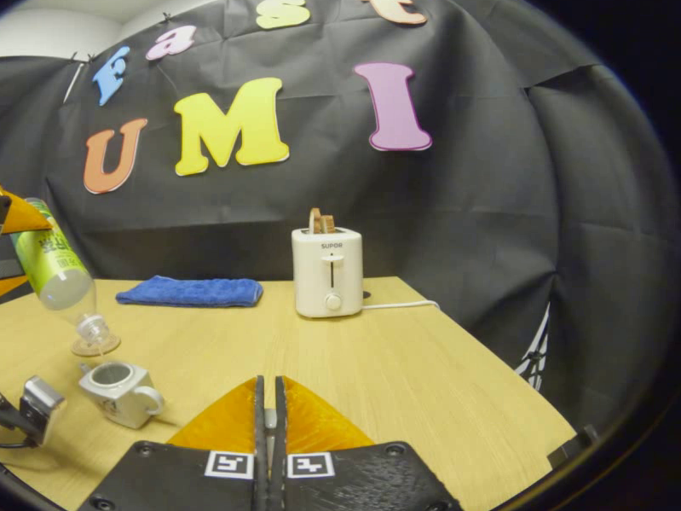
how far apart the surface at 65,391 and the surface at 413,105 0.923 meters
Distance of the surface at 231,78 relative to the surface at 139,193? 0.514 meters
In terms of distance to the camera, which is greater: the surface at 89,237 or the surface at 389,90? the surface at 89,237
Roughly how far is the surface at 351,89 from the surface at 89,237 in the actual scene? 1.040 meters
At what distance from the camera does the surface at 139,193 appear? 0.658 meters
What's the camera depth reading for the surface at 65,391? 0.151 meters
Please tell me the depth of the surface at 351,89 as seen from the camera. 0.603 meters
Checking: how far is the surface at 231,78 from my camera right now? 0.617 meters
